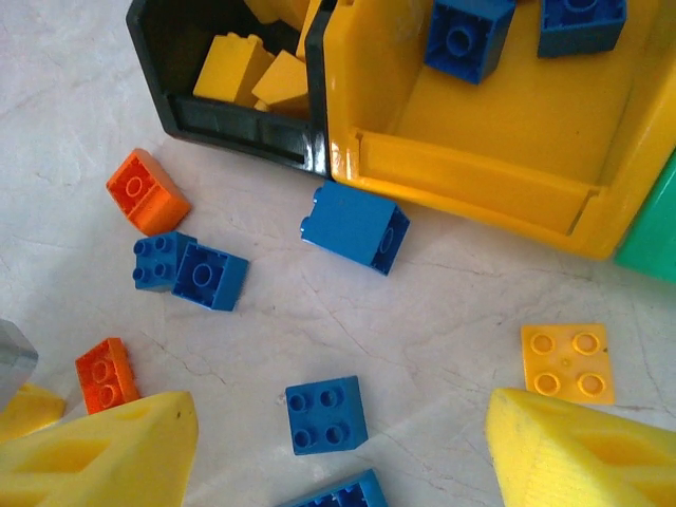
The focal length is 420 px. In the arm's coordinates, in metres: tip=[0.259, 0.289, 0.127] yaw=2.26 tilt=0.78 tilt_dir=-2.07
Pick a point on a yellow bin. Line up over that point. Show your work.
Yellow bin: pixel (475, 158)
Where the gripper would land: (423, 384)
Offset right in the picture: about 0.034 m
Offset up in the picture: about 0.087 m
Picture right, in the arm's axes = (cos(yaw), sin(yaw)) = (cos(2.26), sin(2.26)) = (-0.636, 0.772)
Picture up, in the arm's axes = (-sin(yaw), cos(yaw)) = (-0.772, -0.636)
Move = offset right * picture right + offset up * picture up = 0.034 * (-0.636, 0.772) + 0.087 * (-0.772, -0.636) = (-0.089, -0.029) m
Goal = tip + move = (0.259, 0.289) + (-0.089, -0.029) = (0.170, 0.260) m
Length of the move = sqrt((-0.089)^2 + (-0.029)^2) = 0.094 m
Lined up before moving (within 0.02 m)? 0.094 >= 0.02, so no
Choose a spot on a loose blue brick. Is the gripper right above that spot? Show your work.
Loose blue brick: pixel (329, 415)
Where the gripper would land: (423, 384)
Offset right in the picture: about -0.041 m
Offset up in the picture: about -0.013 m
Picture right, in the arm's axes = (cos(yaw), sin(yaw)) = (cos(2.26), sin(2.26)) = (-0.636, 0.772)
Picture up, in the arm's axes = (-sin(yaw), cos(yaw)) = (-0.772, -0.636)
Move = offset right * picture right + offset up * picture up = -0.041 * (-0.636, 0.772) + (-0.013) * (-0.772, -0.636) = (0.036, -0.023) m
Goal = tip + move = (0.259, 0.289) + (0.036, -0.023) = (0.295, 0.266) m
Length of the move = sqrt(0.036^2 + (-0.023)^2) = 0.043 m
Lined up (within 0.02 m)? 0.043 >= 0.02, so no
